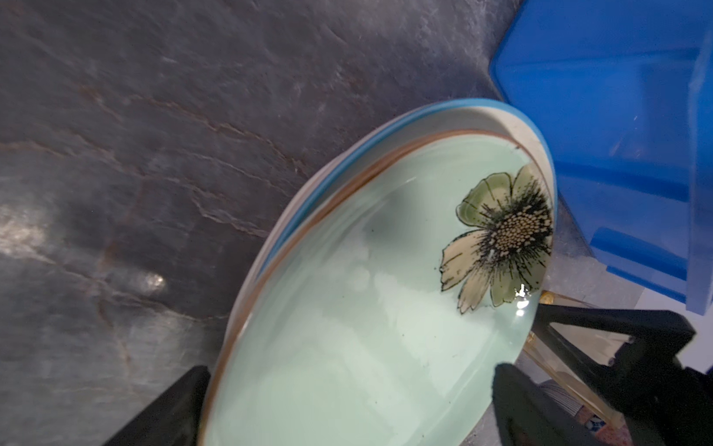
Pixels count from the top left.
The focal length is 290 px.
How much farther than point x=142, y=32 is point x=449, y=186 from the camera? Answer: About 0.036 m further away.
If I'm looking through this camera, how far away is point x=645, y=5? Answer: Close to 0.118 m.
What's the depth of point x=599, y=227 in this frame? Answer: Approximately 0.285 m.
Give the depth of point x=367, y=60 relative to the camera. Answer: The depth is 0.127 m.
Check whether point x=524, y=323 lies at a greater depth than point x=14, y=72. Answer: yes
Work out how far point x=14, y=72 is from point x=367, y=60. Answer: Roughly 0.113 m.
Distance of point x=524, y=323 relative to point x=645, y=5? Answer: Roughly 0.162 m in a straight line.
